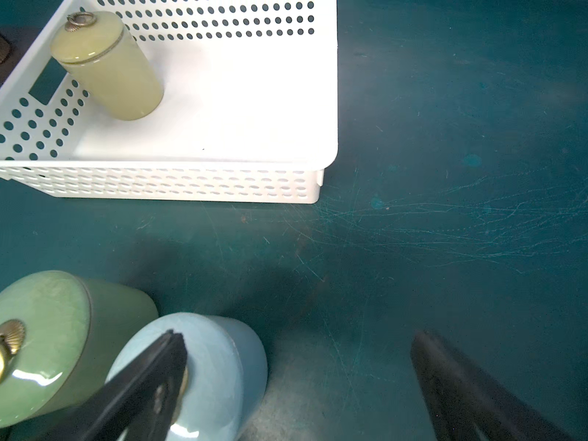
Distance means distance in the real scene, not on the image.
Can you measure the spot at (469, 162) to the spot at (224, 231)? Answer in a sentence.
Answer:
That's roughly 0.286 m.
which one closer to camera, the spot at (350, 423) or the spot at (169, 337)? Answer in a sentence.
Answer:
That would be the spot at (169, 337).
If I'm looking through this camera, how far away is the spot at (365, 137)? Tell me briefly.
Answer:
Maybe 0.299 m.
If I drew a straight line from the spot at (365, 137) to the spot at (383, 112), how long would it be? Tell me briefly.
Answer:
Estimated: 0.046 m.
